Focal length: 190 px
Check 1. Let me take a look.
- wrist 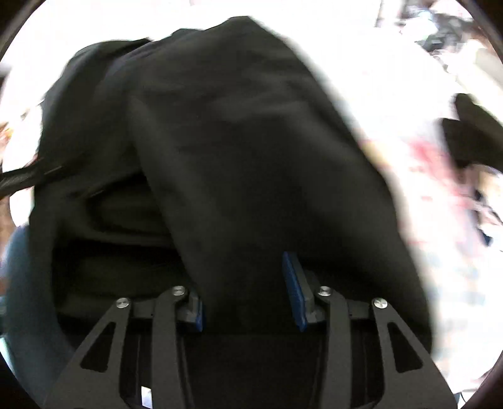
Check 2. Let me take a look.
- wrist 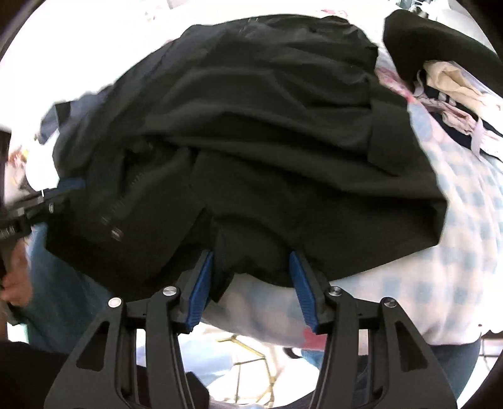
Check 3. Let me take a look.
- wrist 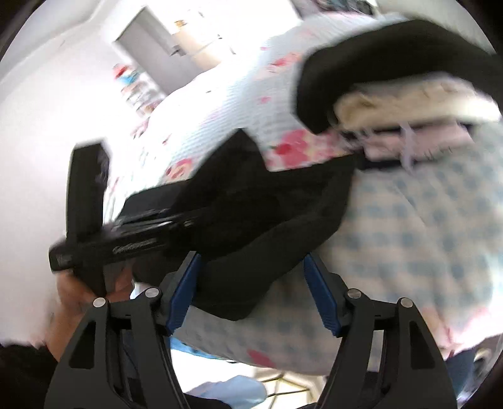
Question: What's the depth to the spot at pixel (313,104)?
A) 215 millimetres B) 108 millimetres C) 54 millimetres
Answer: A) 215 millimetres

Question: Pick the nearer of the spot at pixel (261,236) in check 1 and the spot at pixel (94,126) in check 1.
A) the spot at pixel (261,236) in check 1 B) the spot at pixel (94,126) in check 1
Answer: A) the spot at pixel (261,236) in check 1

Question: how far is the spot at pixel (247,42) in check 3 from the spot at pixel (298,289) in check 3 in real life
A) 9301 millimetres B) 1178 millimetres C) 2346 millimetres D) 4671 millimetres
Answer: C) 2346 millimetres

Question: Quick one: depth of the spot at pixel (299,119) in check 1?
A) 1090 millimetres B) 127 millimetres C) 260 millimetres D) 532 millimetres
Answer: B) 127 millimetres

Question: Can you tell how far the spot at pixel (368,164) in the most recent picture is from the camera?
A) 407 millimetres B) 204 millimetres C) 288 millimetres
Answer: B) 204 millimetres

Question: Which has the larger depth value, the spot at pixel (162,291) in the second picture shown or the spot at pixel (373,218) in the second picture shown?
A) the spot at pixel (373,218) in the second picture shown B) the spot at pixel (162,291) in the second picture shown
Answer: A) the spot at pixel (373,218) in the second picture shown

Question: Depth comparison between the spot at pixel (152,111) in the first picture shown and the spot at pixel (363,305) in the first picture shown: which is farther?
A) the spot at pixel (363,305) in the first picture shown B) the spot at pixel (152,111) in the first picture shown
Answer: B) the spot at pixel (152,111) in the first picture shown

